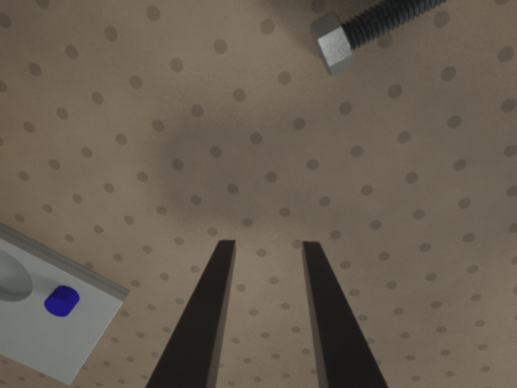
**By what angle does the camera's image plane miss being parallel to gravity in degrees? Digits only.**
62

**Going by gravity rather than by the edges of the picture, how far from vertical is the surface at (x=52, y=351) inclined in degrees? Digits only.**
90

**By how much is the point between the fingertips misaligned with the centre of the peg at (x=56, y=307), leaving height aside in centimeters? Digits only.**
12.6

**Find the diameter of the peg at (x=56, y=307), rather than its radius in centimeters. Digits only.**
1.4

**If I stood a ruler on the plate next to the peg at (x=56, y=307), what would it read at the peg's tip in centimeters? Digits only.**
0.9

